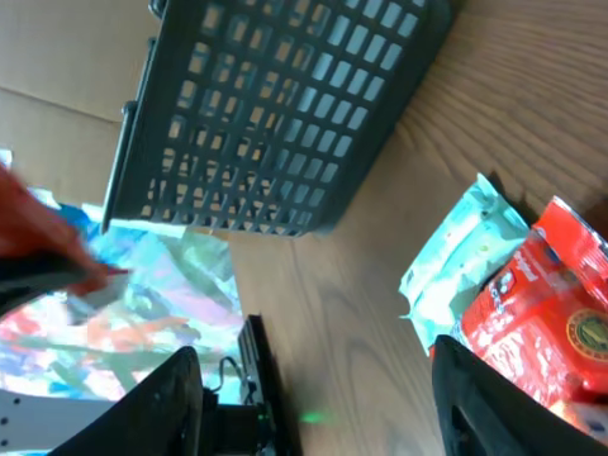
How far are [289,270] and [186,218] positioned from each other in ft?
0.74

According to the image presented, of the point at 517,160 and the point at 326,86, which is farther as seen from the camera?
the point at 326,86

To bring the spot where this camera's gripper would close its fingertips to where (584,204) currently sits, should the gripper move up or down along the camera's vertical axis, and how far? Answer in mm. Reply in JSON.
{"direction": "up", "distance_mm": 50}

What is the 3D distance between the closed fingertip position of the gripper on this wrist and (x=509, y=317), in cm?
20.4

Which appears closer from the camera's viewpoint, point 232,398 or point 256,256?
point 232,398

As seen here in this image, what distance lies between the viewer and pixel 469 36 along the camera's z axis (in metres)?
0.40

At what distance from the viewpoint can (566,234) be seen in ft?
0.81

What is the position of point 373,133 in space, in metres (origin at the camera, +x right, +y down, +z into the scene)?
(0.080, -0.110, 0.478)

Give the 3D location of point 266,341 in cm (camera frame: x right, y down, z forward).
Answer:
(-6.1, 18.5, 67.1)

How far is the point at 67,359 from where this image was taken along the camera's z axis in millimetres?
1142

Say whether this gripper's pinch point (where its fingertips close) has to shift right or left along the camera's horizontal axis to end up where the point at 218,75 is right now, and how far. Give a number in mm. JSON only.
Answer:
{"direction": "left", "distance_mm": 80}

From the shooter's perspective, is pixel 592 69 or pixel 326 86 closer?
pixel 592 69

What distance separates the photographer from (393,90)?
0.45 metres

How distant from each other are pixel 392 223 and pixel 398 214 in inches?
0.48

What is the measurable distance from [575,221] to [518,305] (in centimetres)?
6.1

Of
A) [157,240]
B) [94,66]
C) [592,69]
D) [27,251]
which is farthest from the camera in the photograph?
[157,240]

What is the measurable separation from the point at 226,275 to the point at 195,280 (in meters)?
0.08

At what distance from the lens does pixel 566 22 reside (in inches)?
12.16

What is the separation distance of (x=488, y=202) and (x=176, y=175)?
30.1cm

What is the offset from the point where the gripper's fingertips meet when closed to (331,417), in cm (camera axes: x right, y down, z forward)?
(3.0, 18.0, 37.0)

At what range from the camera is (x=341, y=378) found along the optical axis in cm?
46.5

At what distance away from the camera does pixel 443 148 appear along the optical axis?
15.70 inches

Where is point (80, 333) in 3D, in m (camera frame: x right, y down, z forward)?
(-0.604, 0.285, 1.107)

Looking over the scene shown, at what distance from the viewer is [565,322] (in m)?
0.23

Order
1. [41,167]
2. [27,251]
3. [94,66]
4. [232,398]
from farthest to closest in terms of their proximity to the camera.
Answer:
[41,167] > [94,66] > [232,398] > [27,251]

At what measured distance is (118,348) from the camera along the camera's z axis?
3.804ft

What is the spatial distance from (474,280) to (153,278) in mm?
933
